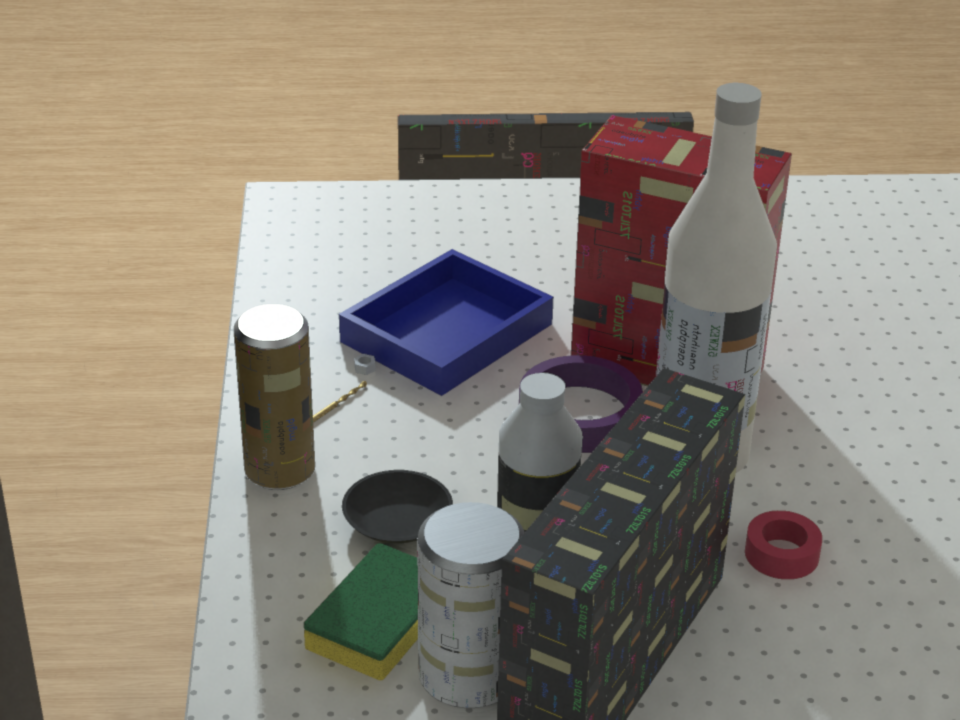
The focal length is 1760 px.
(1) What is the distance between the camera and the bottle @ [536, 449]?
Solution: Roughly 3.9 feet from the viewpoint.
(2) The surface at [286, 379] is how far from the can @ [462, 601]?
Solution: I'd say 0.8 feet.
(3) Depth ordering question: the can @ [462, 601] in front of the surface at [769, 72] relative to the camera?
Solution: yes
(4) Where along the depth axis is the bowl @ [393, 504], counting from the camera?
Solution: Roughly 4.2 feet.
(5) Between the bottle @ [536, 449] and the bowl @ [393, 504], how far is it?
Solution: Looks like 0.5 feet.
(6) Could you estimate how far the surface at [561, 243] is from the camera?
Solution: Its depth is about 5.2 feet.
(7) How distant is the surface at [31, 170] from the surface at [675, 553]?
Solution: They're about 8.4 feet apart.
